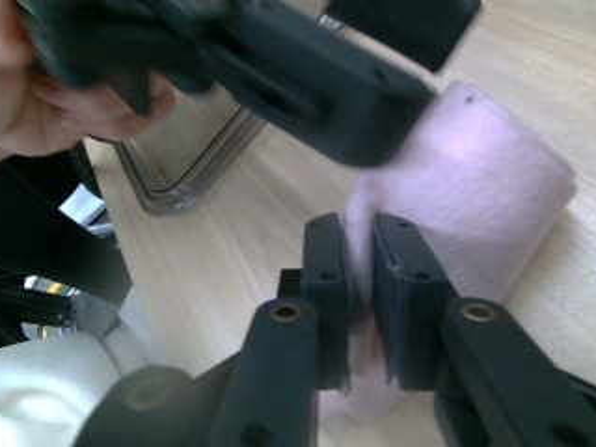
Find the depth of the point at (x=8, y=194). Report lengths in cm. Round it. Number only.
36

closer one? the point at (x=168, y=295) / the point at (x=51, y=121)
point at (x=51, y=121)

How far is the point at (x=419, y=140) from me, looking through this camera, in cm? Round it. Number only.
10

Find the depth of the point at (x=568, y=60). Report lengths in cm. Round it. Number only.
12

